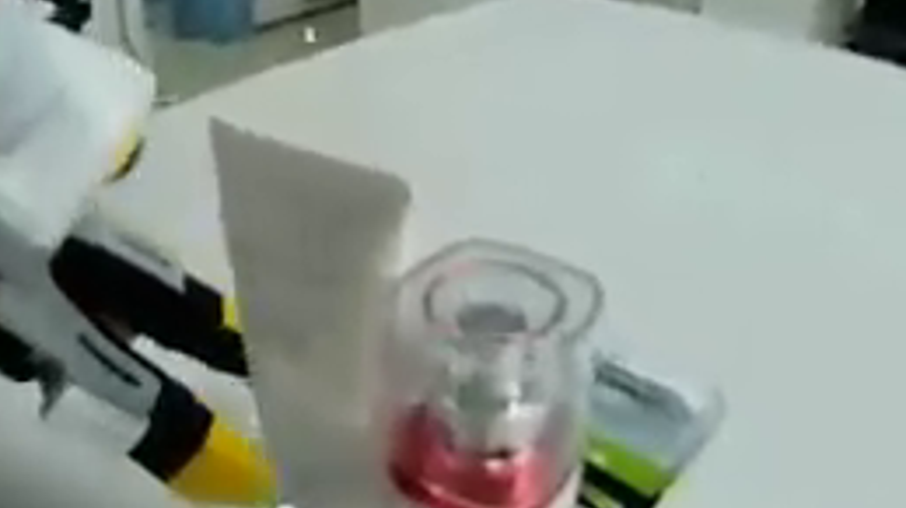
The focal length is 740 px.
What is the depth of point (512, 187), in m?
0.540
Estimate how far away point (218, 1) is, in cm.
338.7
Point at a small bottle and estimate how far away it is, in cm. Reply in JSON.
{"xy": [494, 320], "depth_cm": 14.1}
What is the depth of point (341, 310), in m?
0.157
